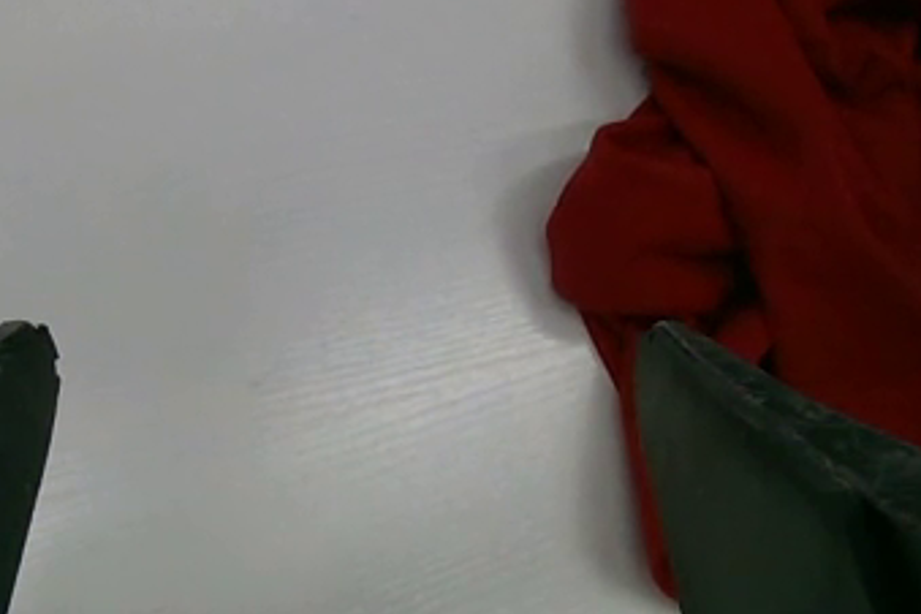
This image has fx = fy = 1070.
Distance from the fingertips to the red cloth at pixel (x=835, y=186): 11.9 inches.
